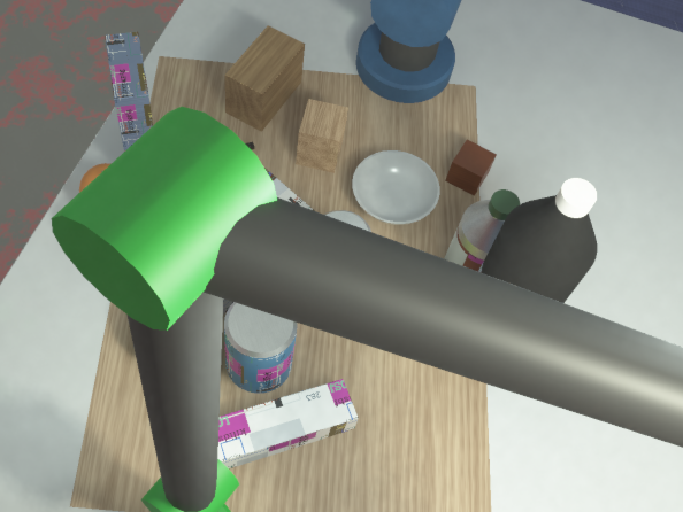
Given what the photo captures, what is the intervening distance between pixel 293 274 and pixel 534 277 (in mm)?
513

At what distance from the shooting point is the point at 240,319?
864mm

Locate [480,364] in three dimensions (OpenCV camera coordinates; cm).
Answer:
(5.4, 4.2, 33.9)

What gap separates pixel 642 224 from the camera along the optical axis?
1.106 m

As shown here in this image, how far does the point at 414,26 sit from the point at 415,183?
0.191 m

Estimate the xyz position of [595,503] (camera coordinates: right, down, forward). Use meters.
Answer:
(0.267, 0.262, 0.925)

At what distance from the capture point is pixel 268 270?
11.89 inches

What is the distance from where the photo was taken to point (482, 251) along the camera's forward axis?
0.929m

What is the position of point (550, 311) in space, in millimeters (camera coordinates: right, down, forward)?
(83, 22, 348)

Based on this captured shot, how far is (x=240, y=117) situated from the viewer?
43.93 inches

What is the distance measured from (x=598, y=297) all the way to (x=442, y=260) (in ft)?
2.492

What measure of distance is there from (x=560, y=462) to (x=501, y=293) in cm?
66.0

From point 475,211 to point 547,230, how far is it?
179mm

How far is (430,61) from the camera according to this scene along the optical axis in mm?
1146

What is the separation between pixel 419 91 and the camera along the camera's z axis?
1140mm

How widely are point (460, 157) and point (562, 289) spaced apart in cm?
32.2

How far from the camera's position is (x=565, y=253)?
764mm

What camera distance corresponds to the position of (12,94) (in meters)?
2.206
